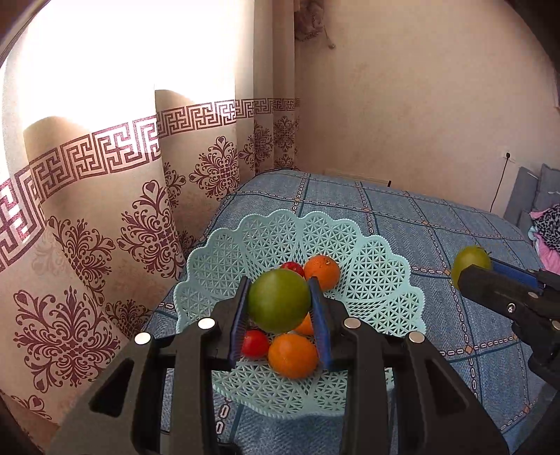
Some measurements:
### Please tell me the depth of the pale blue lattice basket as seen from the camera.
about 206 millimetres

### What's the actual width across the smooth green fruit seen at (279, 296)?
about 31 millimetres

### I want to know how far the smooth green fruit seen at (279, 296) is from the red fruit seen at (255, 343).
about 82 millimetres

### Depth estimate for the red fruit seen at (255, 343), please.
about 154 millimetres

